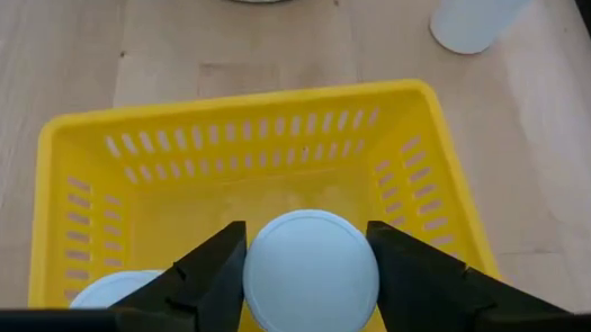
the cap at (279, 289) lateral offset from jaws: left 0.3 in
distance, fingertips to the white pill bottle: 0.7 in
